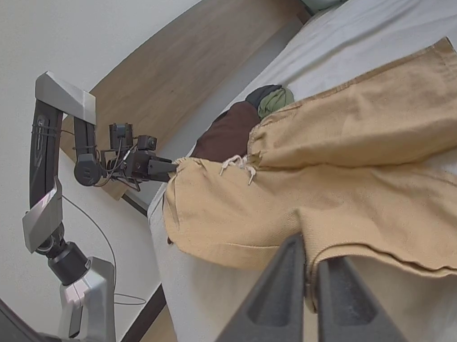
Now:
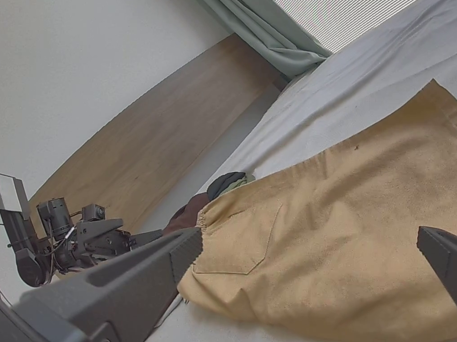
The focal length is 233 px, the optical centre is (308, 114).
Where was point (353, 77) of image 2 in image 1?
[378, 17]
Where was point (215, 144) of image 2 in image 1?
[242, 65]
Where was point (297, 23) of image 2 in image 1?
out of view
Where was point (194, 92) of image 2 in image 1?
[226, 16]
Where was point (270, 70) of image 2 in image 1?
[296, 2]
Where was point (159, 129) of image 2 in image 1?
[193, 48]
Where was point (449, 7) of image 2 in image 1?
out of view
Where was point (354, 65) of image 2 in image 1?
[380, 6]
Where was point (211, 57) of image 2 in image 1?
out of view
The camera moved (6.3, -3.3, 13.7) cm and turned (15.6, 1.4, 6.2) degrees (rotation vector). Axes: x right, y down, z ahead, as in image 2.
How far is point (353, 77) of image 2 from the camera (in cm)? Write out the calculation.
In image 1: (378, 17)
Lens distortion: too large to triangulate
Depth ≈ 63.0 cm
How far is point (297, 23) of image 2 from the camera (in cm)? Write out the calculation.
In image 1: out of view, so can't triangulate
Depth ≈ 119.0 cm
